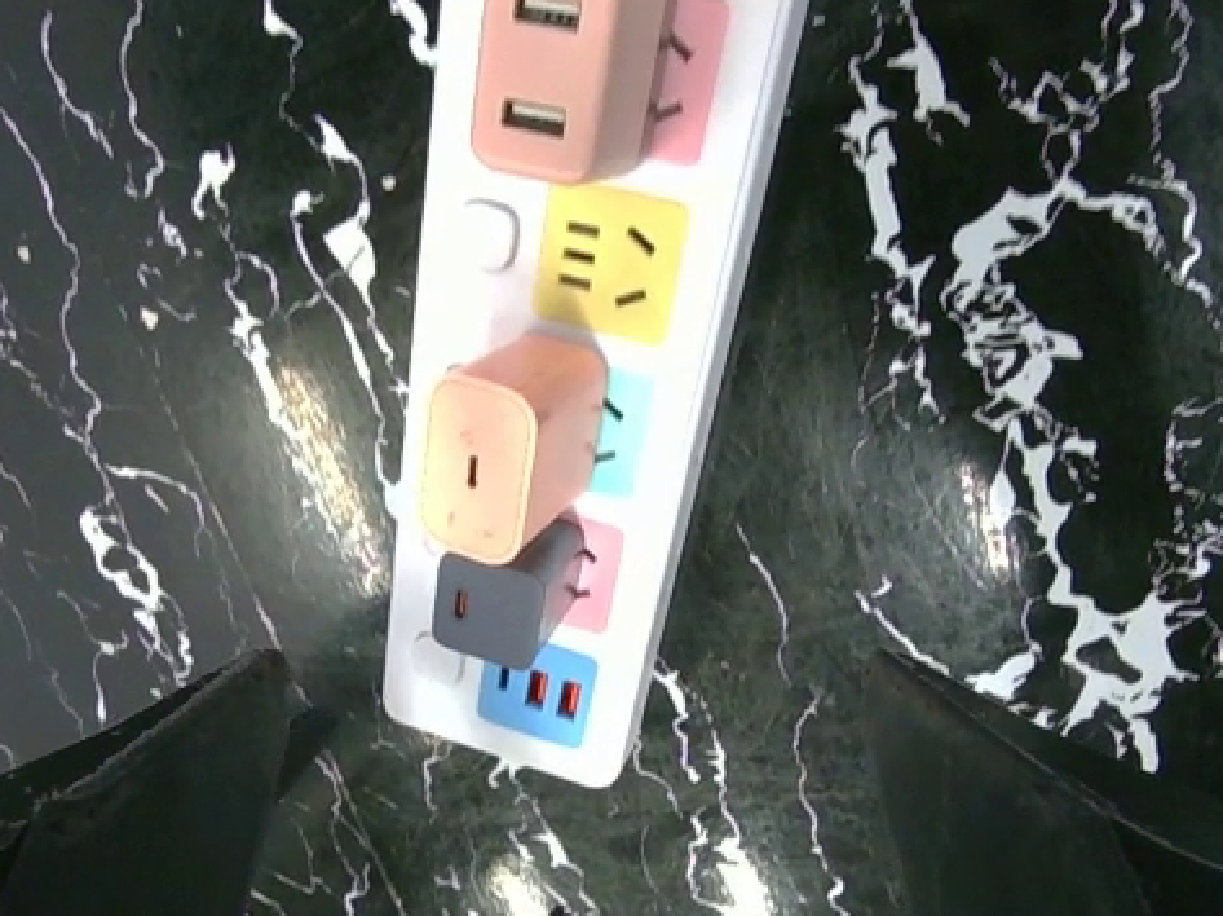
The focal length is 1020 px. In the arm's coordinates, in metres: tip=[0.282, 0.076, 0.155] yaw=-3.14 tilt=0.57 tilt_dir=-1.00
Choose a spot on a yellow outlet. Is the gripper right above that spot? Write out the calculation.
Yellow outlet: pixel (608, 272)
Where the gripper would land: (748, 415)
Error right in the image: about -0.030 m
Error up in the image: about 0.041 m
Image right, in the arm's axes = (cos(yaw), sin(yaw)) = (cos(-3.14), sin(-3.14)) = (-1.000, -0.002)
Image up, in the arm's axes = (-sin(yaw), cos(yaw)) = (0.002, -1.000)
Move = error right * image right + error up * image up = -0.030 * (-1.000, -0.002) + 0.041 * (0.002, -1.000) = (0.030, -0.041) m
Goal = tip + move = (0.282, 0.076) + (0.030, -0.041) = (0.312, 0.035) m
Distance to move = sqrt(0.030^2 + (-0.041)^2) = 0.051 m
Lined up (within 0.02 m)? 0.051 >= 0.02, so no
